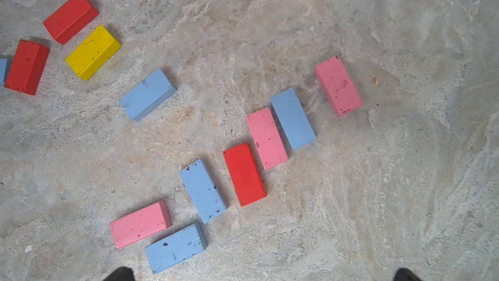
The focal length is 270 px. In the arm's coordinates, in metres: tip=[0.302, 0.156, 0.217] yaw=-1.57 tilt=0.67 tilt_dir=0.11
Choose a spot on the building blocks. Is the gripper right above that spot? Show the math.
Building blocks: pixel (203, 190)
Where the gripper would land: (276, 214)
Gap right in the image ≈ -0.079 m
Gap up in the image ≈ 0.024 m
Image right, in the arm's axes = (cos(yaw), sin(yaw)) = (cos(-1.57), sin(-1.57)) = (0.001, -1.000)
Image up, in the arm's axes = (-sin(yaw), cos(yaw)) = (1.000, 0.001)
Move = gap right × image right + gap up × image up = -0.079 × (0.001, -1.000) + 0.024 × (1.000, 0.001) = (0.024, 0.079) m
Goal = tip + move = (0.302, 0.156) + (0.024, 0.079) = (0.326, 0.235) m
Length of the move = √(0.024² + 0.079²) = 0.083 m
Lined up (within 0.02 m)? 0.083 ≥ 0.02, so no
